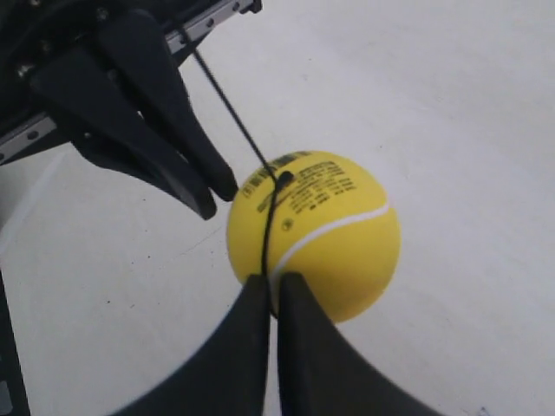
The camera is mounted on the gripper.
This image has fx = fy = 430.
the ball left-right relation to gripper: right
up-down alignment to the ball, tool frame (inches; use signs: + is up): 0.9
the ball observed depth (inches): 4.5
